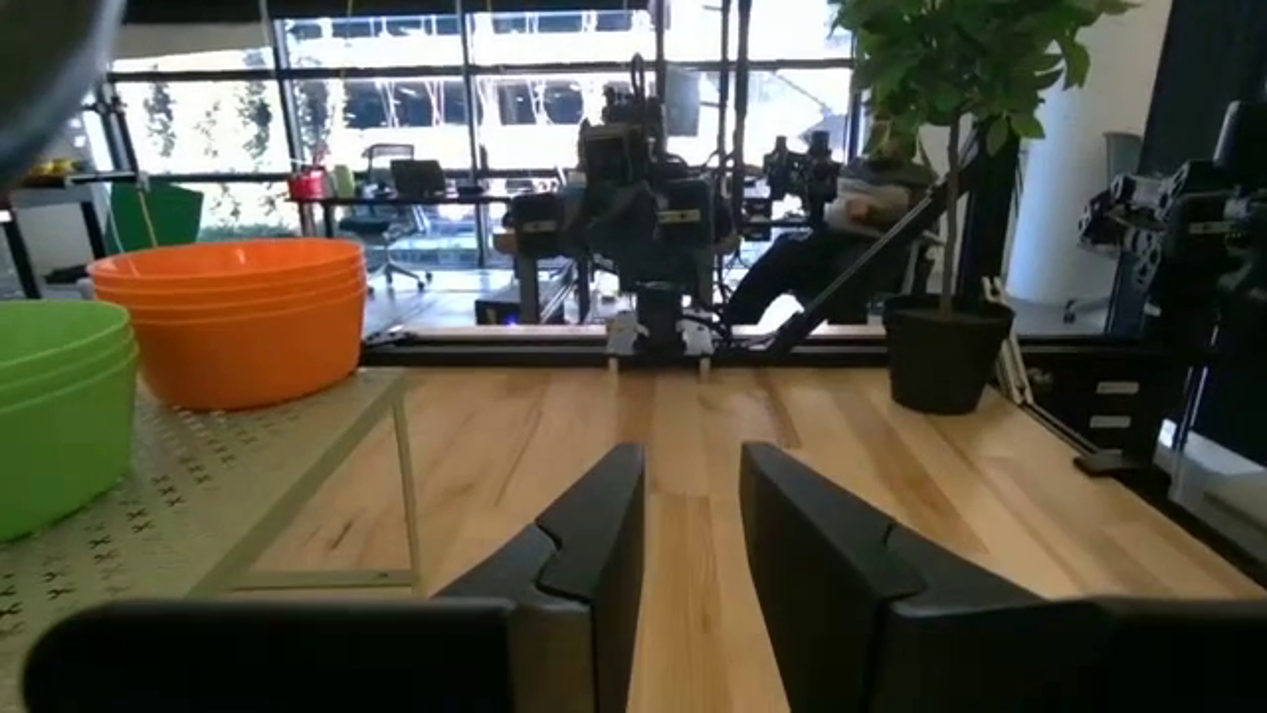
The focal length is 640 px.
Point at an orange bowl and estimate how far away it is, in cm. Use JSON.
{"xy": [244, 363], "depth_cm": 28.7}
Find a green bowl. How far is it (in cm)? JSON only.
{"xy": [64, 428], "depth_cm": 20.1}
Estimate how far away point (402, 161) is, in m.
4.10
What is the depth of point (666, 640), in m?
0.35
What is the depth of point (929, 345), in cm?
60.5
